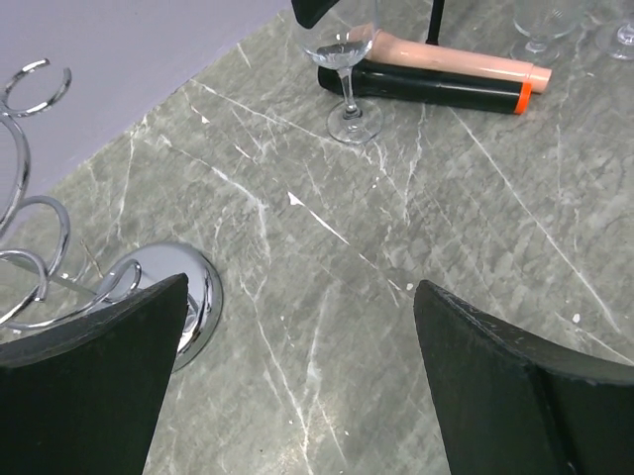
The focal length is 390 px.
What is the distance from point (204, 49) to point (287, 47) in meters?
0.124

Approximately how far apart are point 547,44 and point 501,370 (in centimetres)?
53.5

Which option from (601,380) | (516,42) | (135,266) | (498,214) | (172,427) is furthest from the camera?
(516,42)

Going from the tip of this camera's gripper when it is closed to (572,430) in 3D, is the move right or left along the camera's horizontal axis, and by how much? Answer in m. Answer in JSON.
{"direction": "right", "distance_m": 0.045}

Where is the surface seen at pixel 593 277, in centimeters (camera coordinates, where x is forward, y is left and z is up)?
(34.3, -24.8, -3.4)

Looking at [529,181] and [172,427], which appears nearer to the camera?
[172,427]

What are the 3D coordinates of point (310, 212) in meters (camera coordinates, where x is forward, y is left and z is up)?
(0.433, 0.006, 0.031)

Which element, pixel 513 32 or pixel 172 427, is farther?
pixel 513 32

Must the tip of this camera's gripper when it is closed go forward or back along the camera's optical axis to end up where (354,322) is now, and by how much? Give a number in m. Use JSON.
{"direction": "forward", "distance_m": 0.220}

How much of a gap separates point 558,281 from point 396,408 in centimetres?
18.5

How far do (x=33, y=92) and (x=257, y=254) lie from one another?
1.128 feet

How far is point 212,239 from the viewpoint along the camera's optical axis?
0.443 metres

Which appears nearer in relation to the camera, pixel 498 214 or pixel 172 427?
pixel 172 427

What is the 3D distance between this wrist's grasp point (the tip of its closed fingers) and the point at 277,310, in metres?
0.248

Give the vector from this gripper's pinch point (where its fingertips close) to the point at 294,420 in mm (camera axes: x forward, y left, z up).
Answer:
(193, 13, -142)

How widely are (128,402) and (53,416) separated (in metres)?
0.030

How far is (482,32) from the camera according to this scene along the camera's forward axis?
50.0cm

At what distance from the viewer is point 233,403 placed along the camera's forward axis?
359 millimetres

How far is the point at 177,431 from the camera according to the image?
1.173 ft

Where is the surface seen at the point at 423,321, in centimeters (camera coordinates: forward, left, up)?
(13.6, -3.8, -2.8)

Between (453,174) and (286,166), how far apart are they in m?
0.191

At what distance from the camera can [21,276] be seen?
0.477 m

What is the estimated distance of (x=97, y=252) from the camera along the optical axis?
469 millimetres

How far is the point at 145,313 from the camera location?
11.2 centimetres

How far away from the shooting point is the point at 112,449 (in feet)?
0.313

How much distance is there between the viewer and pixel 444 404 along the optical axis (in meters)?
0.113

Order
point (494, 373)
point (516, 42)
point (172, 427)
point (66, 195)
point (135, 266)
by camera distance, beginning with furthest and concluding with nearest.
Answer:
point (66, 195), point (516, 42), point (135, 266), point (172, 427), point (494, 373)
